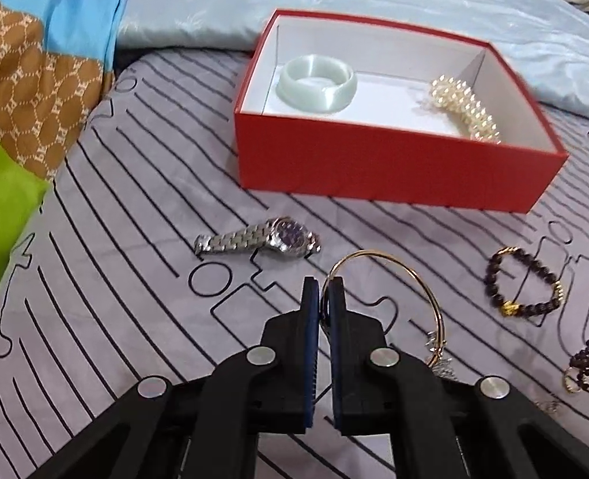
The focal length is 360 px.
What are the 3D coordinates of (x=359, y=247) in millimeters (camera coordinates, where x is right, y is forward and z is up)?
(41, 222, -5)

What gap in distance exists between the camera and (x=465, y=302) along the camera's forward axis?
0.20 meters

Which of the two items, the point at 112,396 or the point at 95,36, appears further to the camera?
the point at 95,36

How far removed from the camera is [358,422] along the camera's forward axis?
0.227 feet

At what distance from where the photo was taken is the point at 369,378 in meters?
0.08

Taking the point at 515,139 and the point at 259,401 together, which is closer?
the point at 259,401

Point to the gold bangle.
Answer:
[395, 267]

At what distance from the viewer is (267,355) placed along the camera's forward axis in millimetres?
83

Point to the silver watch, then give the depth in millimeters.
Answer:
(265,241), 205 millimeters

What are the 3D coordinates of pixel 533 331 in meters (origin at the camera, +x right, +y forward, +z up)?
(0.154, 0.190, -0.066)

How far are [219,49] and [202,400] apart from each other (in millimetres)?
375

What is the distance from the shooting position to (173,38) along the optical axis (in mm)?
325

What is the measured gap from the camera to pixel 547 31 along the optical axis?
1.452 feet

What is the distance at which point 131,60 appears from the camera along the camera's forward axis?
0.35 m

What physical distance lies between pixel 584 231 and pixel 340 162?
0.23m

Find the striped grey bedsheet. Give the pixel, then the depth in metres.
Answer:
(104,282), 0.195 metres

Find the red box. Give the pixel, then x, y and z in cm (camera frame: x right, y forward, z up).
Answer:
(398, 172), at (6.7, 21.8, 4.2)

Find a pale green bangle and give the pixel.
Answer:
[317, 86]

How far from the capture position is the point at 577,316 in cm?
19.4

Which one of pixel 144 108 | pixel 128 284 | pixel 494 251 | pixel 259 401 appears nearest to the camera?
pixel 259 401

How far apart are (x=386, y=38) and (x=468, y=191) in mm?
188

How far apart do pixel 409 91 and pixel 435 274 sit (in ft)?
0.69

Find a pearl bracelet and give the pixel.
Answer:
(467, 109)
